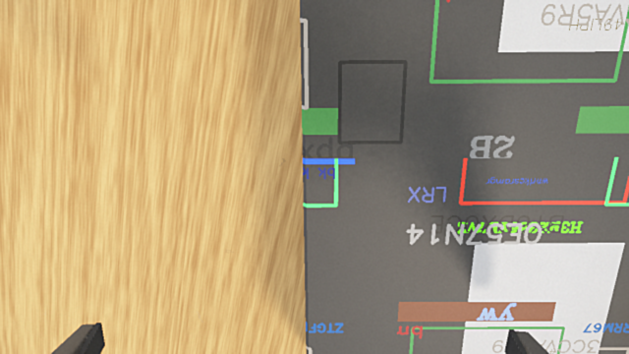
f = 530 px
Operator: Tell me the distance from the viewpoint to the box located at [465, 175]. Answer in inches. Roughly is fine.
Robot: About 5 inches.
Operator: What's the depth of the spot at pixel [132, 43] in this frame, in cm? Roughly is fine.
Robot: About 19 centimetres.
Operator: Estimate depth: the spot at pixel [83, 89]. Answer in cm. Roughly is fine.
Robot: About 19 centimetres.
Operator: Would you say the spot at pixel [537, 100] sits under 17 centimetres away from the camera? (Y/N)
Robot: Y.
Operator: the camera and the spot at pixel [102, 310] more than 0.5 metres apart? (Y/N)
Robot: N.
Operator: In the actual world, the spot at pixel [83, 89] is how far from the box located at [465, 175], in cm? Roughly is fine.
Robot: About 14 centimetres.
